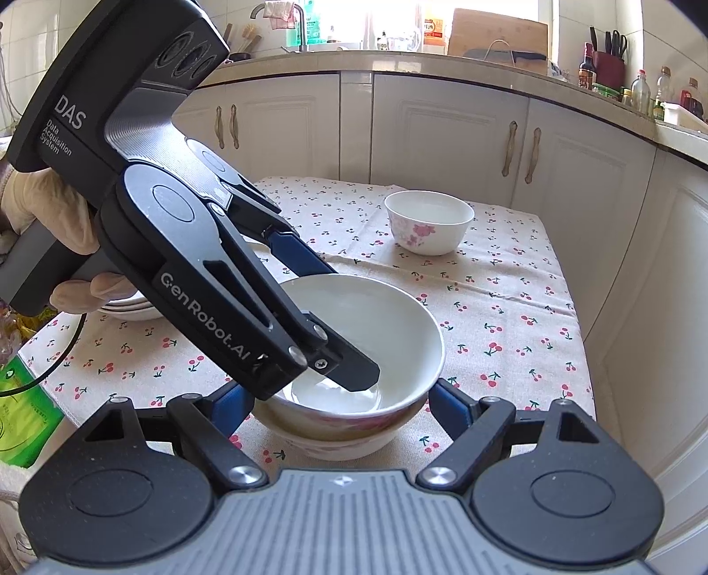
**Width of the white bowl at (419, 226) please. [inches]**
It measures about 3.6 inches.

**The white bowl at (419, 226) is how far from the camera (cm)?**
That's 34.4 centimeters.

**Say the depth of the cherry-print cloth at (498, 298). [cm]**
It's roughly 31.6 centimeters from the lens.

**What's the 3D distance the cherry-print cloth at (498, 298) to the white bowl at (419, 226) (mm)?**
Straight line: 114 millimeters.

